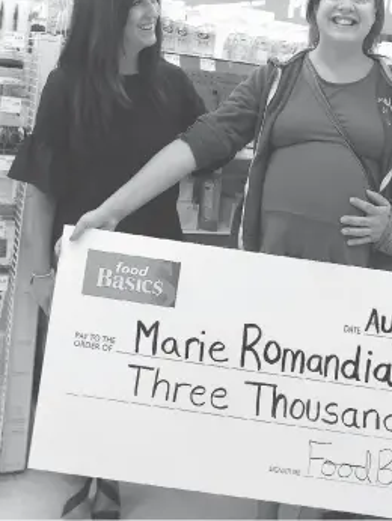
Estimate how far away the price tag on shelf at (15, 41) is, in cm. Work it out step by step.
Endpoints: (0, 41), (27, 41)
Real span ≈ 9.4 cm
Apparent span = 27 - 0 = 27 px
Focal length ≈ 740 px
Distance from the camera = focal length * real span / apparent span = 740 * 9.4 / 27 = 257.6 cm
